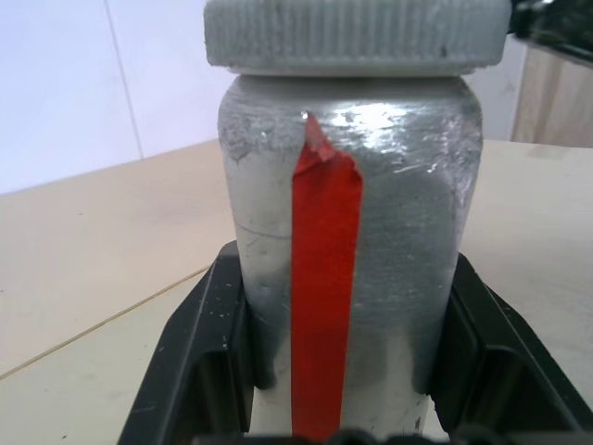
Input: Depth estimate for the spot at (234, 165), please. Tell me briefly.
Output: It's about 6 cm away.
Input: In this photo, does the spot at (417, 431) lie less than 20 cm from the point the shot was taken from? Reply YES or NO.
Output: YES
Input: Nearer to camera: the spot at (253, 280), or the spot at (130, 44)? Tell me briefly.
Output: The spot at (253, 280) is the nearer one.
